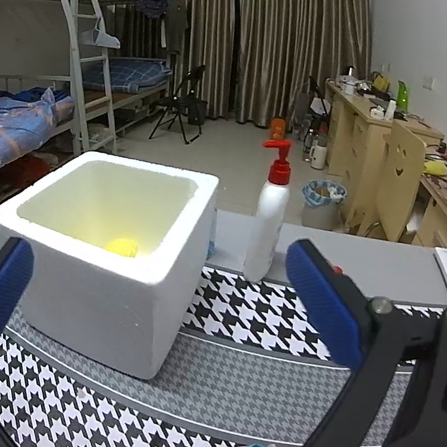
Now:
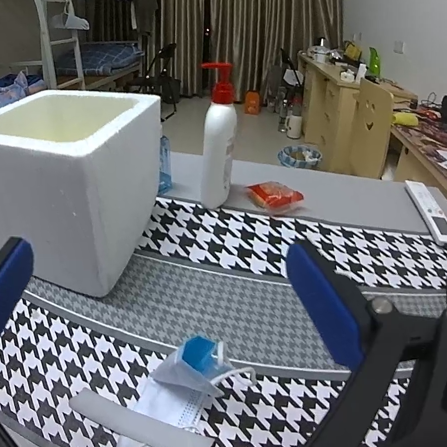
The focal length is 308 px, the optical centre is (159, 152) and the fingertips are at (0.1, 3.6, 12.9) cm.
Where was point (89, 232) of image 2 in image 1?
[151, 337]
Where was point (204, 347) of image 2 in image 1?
out of view
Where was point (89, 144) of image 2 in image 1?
[158, 264]
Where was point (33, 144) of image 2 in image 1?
[95, 255]
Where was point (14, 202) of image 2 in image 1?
[70, 304]
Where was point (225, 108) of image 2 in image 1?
[280, 189]
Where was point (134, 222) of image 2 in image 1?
[184, 306]
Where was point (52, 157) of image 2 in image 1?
[120, 278]
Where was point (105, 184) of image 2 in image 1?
[168, 293]
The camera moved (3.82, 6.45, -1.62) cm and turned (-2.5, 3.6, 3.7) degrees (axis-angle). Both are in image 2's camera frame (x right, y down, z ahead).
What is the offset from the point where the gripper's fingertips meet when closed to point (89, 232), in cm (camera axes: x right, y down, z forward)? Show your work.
Match in image 1: (151, 337)
Lens distortion: too large to triangulate
Depth by eye: about 21.1 cm
Right of the camera: about -5.0 cm
Down from the camera: about 5.7 cm
From the fingertips = (right, down, depth) - fingertips = (-5.0, 5.7, 21.1) - (0.1, 3.6, 12.9) = (-5.1, 2.1, 8.2) cm
Would closing now pinch that exact spot? no
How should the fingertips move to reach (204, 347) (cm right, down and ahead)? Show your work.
Match in image 1: out of view, so can't triangulate
Depth by eye: about 14.4 cm
Right of the camera: about 2.5 cm
Down from the camera: about 10.8 cm
From the fingertips = (right, down, depth) - fingertips = (2.5, 10.8, 14.4) - (0.1, 3.6, 12.9) = (2.4, 7.2, 1.5) cm
Would closing now pinch that exact spot? no
